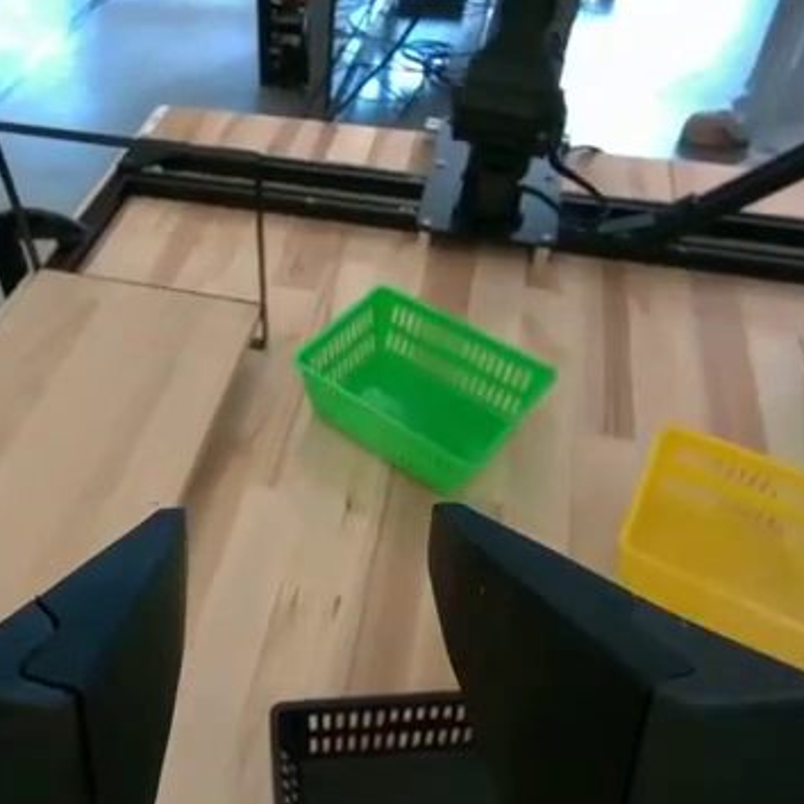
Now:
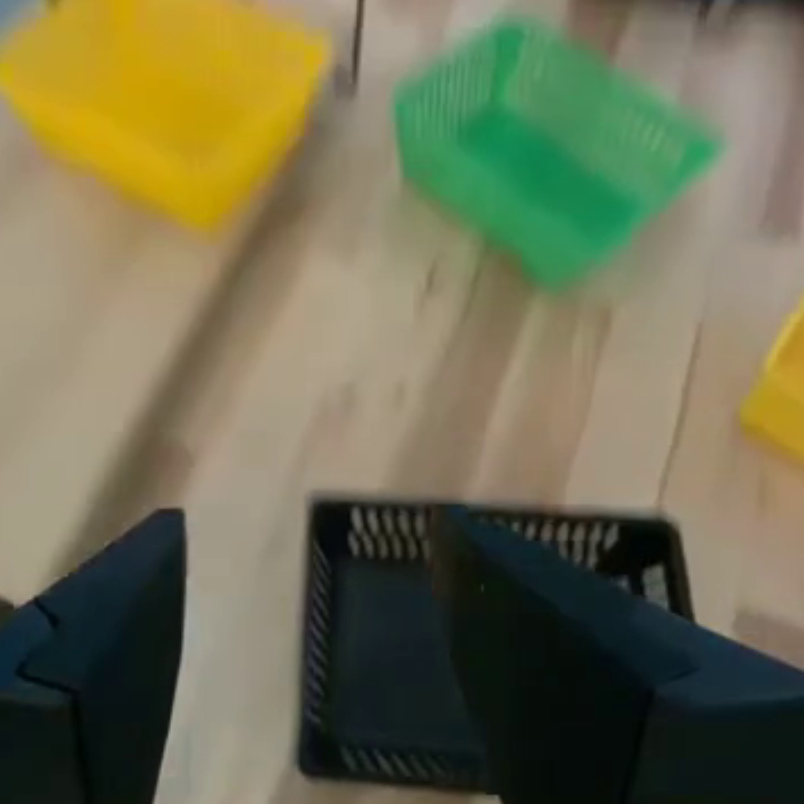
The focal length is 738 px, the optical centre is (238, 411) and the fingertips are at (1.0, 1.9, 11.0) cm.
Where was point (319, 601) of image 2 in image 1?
[288, 803]
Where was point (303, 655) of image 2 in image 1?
out of view
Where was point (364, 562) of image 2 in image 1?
[322, 758]
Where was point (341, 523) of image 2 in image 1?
[301, 728]
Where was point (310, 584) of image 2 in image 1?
[277, 786]
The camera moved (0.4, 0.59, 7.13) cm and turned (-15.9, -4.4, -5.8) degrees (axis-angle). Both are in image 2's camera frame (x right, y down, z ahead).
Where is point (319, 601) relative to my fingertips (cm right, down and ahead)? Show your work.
Match in image 1: (288, 803)
Lens distortion: small, but the parallax is too slight for a reliable depth
Depth ~ 32.9 cm
Right of the camera = (x - centre x) * depth / focal length = (319 - 238) * 32.9 / 738 = 3.6 cm
Down from the camera = (y - centre y) * depth / focal length = (601 - 411) * 32.9 / 738 = 8.5 cm
Offset = (right, down, depth) - fingertips = (3.6, 8.5, 32.9) - (1.0, 1.9, 11.0) = (2.6, 6.6, 21.9) cm
Would the fingertips close on that exact spot? no
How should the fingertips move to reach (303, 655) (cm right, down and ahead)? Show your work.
Match in image 1: out of view, so can't triangulate
Depth ~ 31.5 cm
Right of the camera = (x - centre x) * depth / focal length = (303 - 238) * 31.5 / 738 = 2.8 cm
Down from the camera = (y - centre y) * depth / focal length = (655 - 411) * 31.5 / 738 = 10.4 cm
Offset = (right, down, depth) - fingertips = (2.8, 10.4, 31.5) - (1.0, 1.9, 11.0) = (1.8, 8.5, 20.5) cm
Would the fingertips close on that exact spot? no
